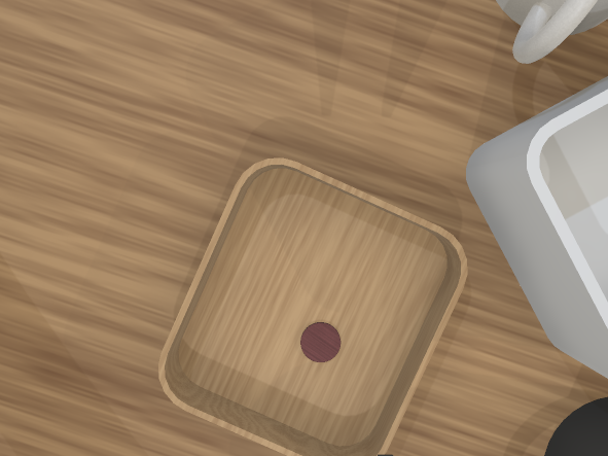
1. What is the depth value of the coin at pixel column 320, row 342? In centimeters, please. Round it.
27cm
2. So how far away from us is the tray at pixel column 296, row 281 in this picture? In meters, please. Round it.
0.27m
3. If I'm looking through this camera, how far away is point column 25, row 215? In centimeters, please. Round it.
27cm
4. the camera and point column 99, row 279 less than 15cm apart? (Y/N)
N
